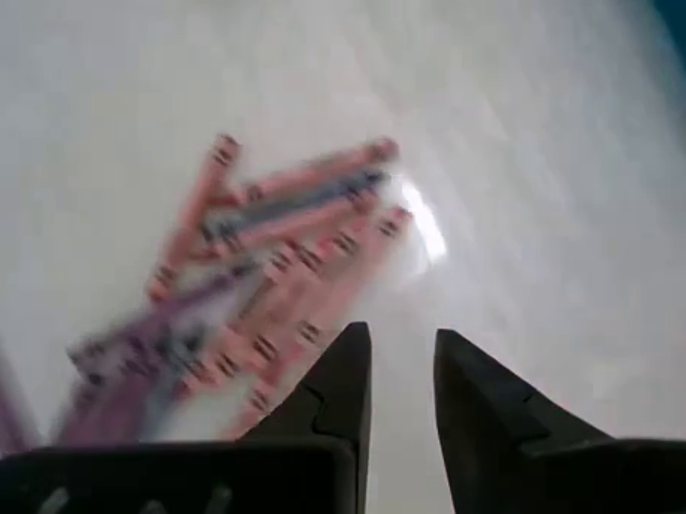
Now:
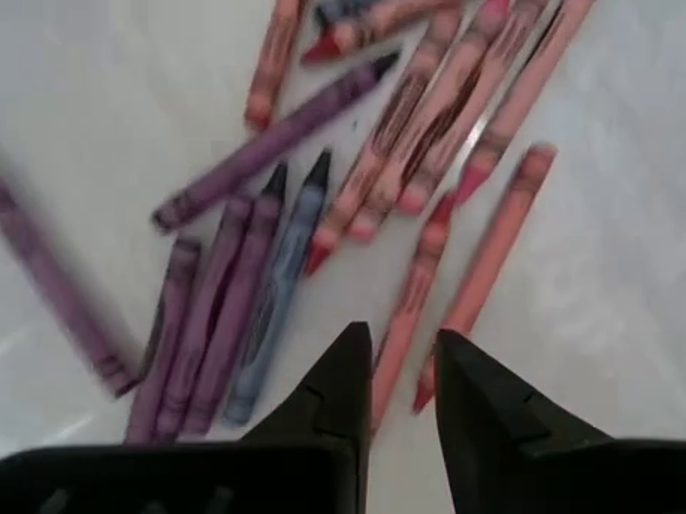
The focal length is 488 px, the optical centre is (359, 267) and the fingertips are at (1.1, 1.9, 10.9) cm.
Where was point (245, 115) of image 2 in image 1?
[148, 292]
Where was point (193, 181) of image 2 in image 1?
[104, 334]
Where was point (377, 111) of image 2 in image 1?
[239, 298]
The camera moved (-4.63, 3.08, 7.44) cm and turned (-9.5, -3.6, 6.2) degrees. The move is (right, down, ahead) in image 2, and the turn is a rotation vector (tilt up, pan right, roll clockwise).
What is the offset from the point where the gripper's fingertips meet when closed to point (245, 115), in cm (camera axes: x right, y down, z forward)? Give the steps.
Same point in image 1: (148, 292)
Lens distortion: small
Without the rotation = (148, 292) rotated by (9.5, 3.6, -6.2) degrees = (183, 232)
Disparity in y = 232 − 115 = 117 px
Pixels from centre = 232 − 267 = -35 px
Depth = (focal length × move down − pixels from centre × move ahead) / disparity = (488 × 3.08 − (-35) × 7.44) / 117 = (1503.04 − (-260.4)) / 117 = 1763.44 / 117 = 15.1 cm
Right of the camera = (x − centre x) × depth / focal length = (245 − 359) × 15.1 / 488 = -3.5 cm
Down from the camera = (y − centre y) × depth / focal length = (115 − 267) × 15.1 / 488 = -4.7 cm
From the fingertips = (right, down, depth) − fingertips = (-3.5, -4.7, 15.1) − (1.1, 1.9, 10.9) = (-4.6, -6.6, 4.2) cm
Between the fingers? no
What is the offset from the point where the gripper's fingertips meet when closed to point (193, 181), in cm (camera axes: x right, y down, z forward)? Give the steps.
Same point in image 1: (104, 334)
Lens distortion: small
Without the rotation = (104, 334) rotated by (9.5, 3.6, -6.2) degrees = (149, 276)
Disparity in y = 276 − 181 = 95 px
Pixels from centre = 276 − 267 = 9 px
Depth = (focal length × move down − pixels from centre × move ahead) / disparity = (488 × 3.08 − 9 × 7.44) / 95 = (1503.04 − 66.96) / 95 = 1436.08 / 95 = 15.1 cm
Right of the camera = (x − centre x) × depth / focal length = (193 − 359) × 15.1 / 488 = -5.1 cm
Down from the camera = (y − centre y) × depth / focal length = (181 − 267) × 15.1 / 488 = -2.7 cm
From the fingertips = (right, down, depth) − fingertips = (-5.1, -2.7, 15.1) − (1.1, 1.9, 10.9) = (-6.2, -4.6, 4.2) cm
Between the fingers? no
